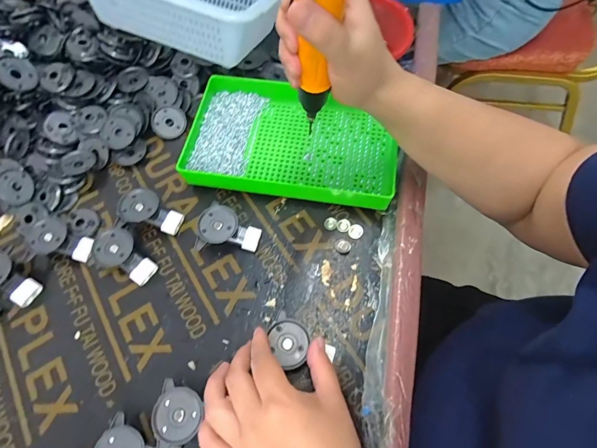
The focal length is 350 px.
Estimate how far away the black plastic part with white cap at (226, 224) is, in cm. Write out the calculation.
Edges: (197, 229), (261, 230)
Actual span ≈ 7.1 cm
Span in pixels = √((261 - 197)² + (230 - 229)²) = 64 px
Depth = focal length × actual span / span in pixels = 350 × 7.1 / 64 = 38.8 cm
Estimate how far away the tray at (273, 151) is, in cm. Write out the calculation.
Edges: (189, 129), (397, 157)
Actual span ≈ 26.1 cm
Span in pixels = √((397 - 189)² + (157 - 129)²) = 210 px
Depth = focal length × actual span / span in pixels = 350 × 26.1 / 210 = 43.5 cm
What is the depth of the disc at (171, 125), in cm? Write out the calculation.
Edges: (150, 122), (187, 122)
Actual span ≈ 4.9 cm
Span in pixels = 187 - 150 = 37 px
Depth = focal length × actual span / span in pixels = 350 × 4.9 / 37 = 46.4 cm
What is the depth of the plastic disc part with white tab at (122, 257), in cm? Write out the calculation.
Edges: (94, 240), (158, 269)
Actual span ≈ 7.7 cm
Span in pixels = √((158 - 94)² + (269 - 240)²) = 70 px
Depth = focal length × actual span / span in pixels = 350 × 7.7 / 70 = 38.5 cm
